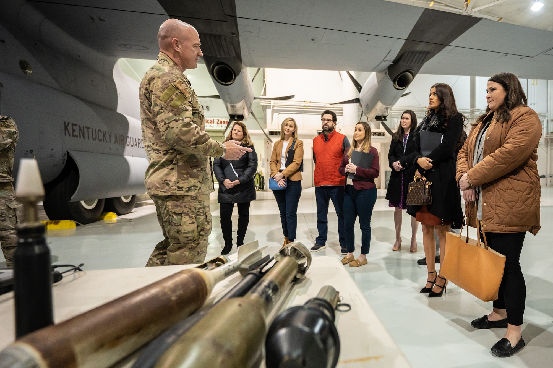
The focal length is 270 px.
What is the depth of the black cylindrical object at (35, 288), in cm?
38.5
